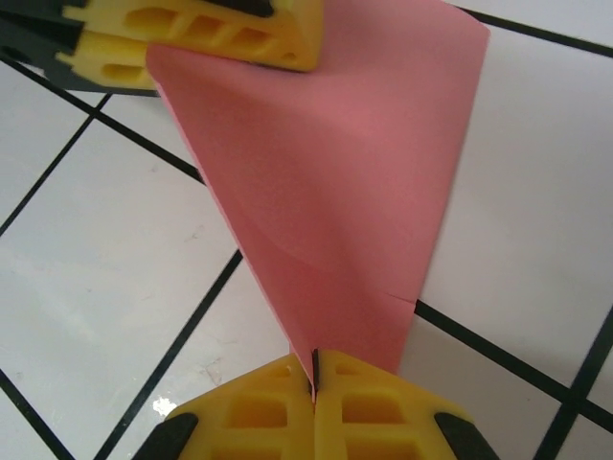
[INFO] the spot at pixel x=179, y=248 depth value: 13.4 centimeters.
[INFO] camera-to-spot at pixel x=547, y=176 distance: 11.1 centimeters.
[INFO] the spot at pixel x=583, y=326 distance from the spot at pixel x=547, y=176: 4.3 centimeters.
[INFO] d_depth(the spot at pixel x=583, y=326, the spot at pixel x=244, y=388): 2.5 centimeters.
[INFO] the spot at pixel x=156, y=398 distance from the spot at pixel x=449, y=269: 9.9 centimeters.
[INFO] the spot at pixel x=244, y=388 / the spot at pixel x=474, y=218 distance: 8.1 centimeters.
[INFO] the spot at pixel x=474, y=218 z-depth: 11.2 centimeters.
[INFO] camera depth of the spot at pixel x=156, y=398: 11.9 centimeters.
